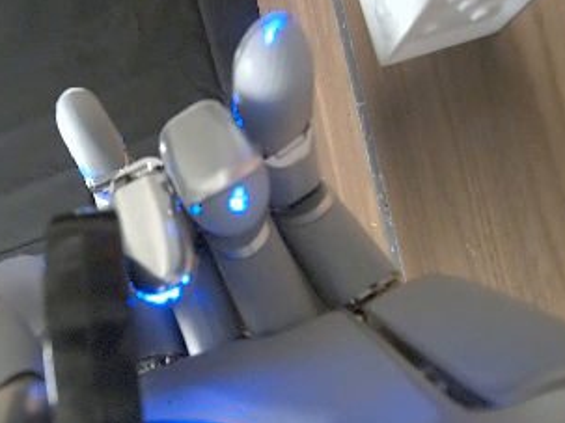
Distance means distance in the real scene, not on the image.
distance point (232, 17) to point (398, 250) - 0.423 m.
distance point (189, 27) to point (420, 105) - 0.437 m.
distance point (483, 53) to point (4, 114) - 0.623 m.
excess range of point (398, 250) relative to point (420, 105) - 0.078 m.
camera-to-point (189, 27) distance - 0.626 m.
camera range to point (483, 53) - 0.243 m.
